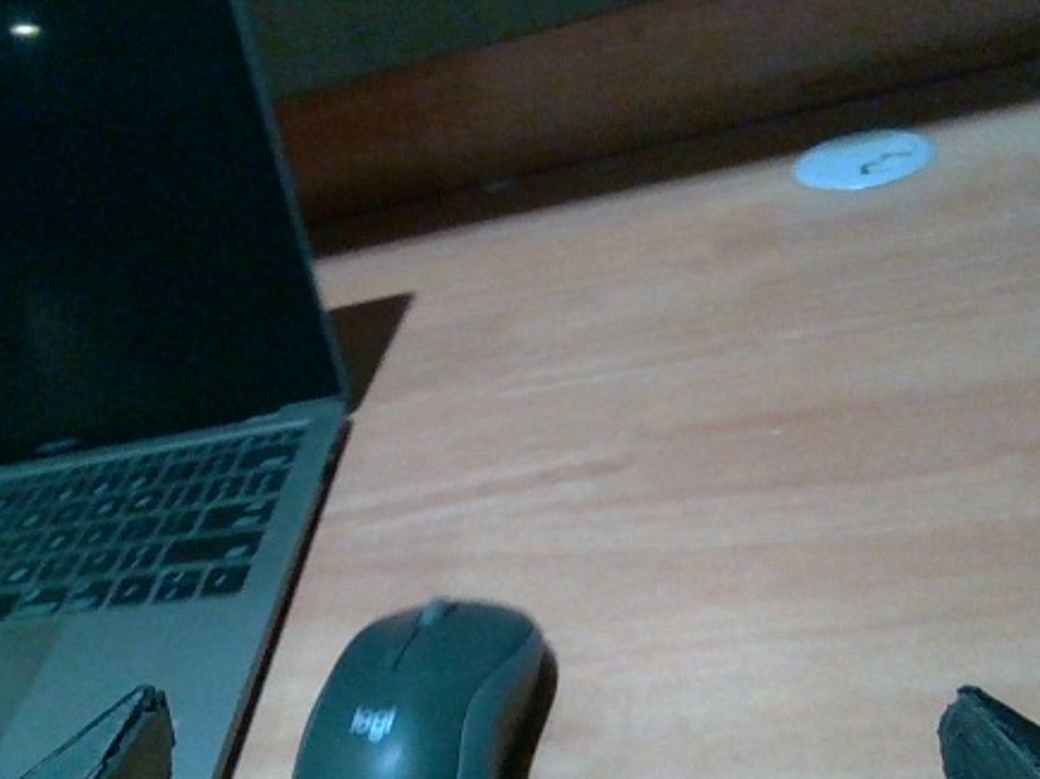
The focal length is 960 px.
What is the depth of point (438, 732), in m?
0.228
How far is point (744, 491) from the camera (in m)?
0.316
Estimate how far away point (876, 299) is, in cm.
38.1
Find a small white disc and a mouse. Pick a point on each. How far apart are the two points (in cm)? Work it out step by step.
Small white disc: at (864, 161), depth ≈ 47.5 cm
Mouse: at (419, 749), depth ≈ 22.5 cm
Offset across the image ≈ 31.3 cm
Depth offset = 47.5 − 22.5 = 25.0 cm
Total distance = √(offset across the image² + depth offset²) = √(31.3² + 25.0²) = 40.1 cm
